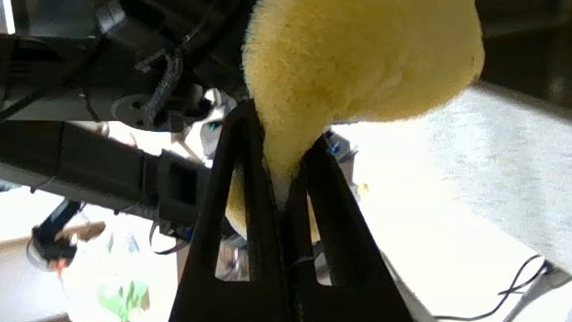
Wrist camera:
sensor-to-point (x=70, y=168) distance: 46 cm
point (x=462, y=114) minus point (x=99, y=73) depth: 7 cm
depth reading for point (x=141, y=287): 161 cm
proximity winner point (x=454, y=157) vs point (x=504, y=304): point (x=454, y=157)
